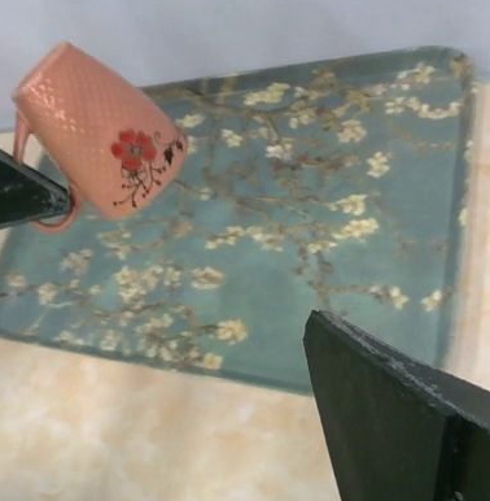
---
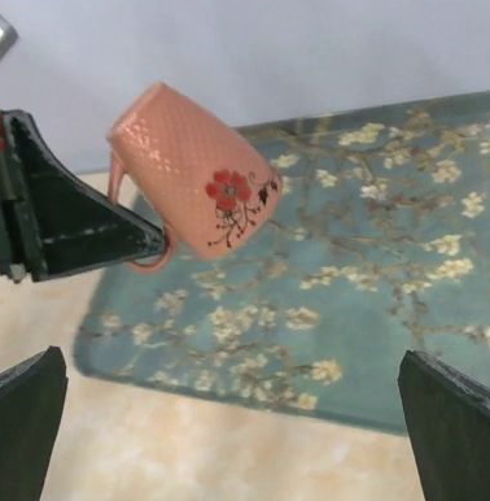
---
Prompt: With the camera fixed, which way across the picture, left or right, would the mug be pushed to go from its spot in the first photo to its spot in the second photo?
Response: right

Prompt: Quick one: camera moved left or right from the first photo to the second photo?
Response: left

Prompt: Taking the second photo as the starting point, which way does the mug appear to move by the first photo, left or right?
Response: left

